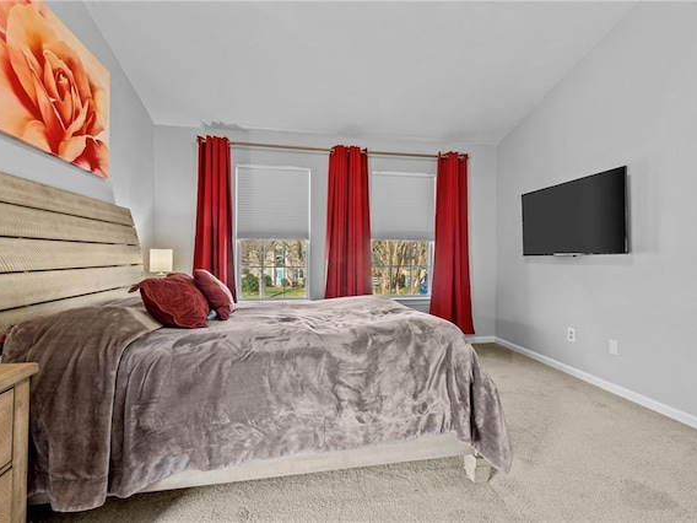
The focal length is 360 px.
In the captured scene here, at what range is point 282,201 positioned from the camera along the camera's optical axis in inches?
164

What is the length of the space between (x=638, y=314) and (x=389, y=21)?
3.01 metres

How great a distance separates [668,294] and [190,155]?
452 cm

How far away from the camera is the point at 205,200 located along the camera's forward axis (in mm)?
3846

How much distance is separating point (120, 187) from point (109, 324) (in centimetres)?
196

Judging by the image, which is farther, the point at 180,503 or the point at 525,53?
the point at 525,53

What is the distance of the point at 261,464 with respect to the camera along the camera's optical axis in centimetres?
159

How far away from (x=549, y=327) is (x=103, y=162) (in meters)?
4.26

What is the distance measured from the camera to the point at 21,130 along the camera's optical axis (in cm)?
177

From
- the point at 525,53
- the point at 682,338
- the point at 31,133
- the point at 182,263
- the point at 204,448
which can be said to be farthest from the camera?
the point at 182,263

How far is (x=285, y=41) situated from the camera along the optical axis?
9.70 feet

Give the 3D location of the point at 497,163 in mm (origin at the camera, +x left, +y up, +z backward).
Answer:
(-1947, 1274, -4652)

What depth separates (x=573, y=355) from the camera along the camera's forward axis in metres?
3.38

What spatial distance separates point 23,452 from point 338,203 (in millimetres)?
3347

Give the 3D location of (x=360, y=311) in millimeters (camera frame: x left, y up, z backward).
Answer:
(-77, -331, -2360)

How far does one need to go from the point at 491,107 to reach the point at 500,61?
2.16 ft

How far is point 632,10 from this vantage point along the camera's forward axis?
2839 mm

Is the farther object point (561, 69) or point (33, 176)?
point (561, 69)

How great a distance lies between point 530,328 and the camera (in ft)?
13.1

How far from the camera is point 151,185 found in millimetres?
3805

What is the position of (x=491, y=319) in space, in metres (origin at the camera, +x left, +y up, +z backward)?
(-1.87, -0.76, -4.65)

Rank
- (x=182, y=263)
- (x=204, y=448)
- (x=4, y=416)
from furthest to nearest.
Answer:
(x=182, y=263) > (x=204, y=448) > (x=4, y=416)

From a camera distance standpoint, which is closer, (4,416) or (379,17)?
(4,416)
